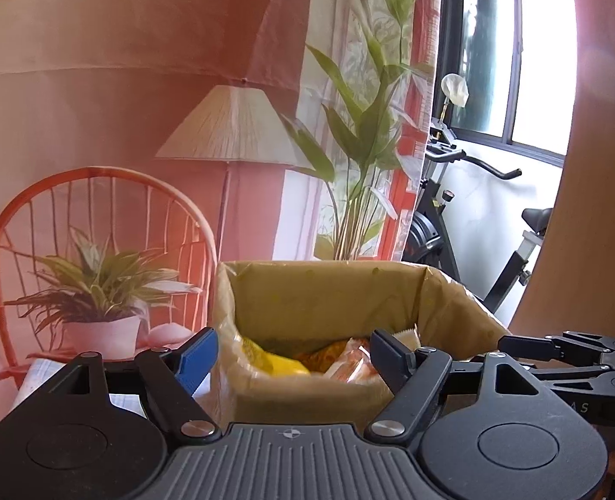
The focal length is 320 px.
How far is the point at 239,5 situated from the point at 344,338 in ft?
1.707

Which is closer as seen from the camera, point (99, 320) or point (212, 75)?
point (212, 75)

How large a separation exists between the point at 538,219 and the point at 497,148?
60.9 centimetres

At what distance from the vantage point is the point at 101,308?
1.432 ft

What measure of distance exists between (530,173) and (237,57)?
1.266m

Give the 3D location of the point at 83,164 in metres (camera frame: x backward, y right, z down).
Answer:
(-0.350, -0.302, -0.120)

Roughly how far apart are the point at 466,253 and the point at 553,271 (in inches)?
39.10

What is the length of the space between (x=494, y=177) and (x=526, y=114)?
415 millimetres

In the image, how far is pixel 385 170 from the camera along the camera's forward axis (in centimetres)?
67.2

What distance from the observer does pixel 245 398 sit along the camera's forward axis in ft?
0.624

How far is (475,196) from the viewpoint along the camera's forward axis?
144.1 centimetres

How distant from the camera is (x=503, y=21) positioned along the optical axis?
4.011ft

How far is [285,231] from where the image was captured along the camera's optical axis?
0.596 meters

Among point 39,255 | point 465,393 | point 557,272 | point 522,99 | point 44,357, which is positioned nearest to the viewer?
point 465,393

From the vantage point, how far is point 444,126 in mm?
1412

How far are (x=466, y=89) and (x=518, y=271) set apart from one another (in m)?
1.157

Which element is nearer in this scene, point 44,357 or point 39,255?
point 39,255

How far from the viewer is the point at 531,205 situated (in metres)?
1.104

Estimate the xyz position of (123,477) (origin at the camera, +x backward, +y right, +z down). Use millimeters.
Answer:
(-39, -32, 40)

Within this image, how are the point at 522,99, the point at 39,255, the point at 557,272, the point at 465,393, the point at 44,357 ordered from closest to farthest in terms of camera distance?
the point at 465,393 < the point at 39,255 < the point at 44,357 < the point at 557,272 < the point at 522,99

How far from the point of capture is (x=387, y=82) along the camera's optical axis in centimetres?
58.6

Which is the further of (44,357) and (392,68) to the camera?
(392,68)

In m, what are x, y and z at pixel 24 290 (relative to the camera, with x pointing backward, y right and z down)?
(-0.348, -0.431, 0.060)
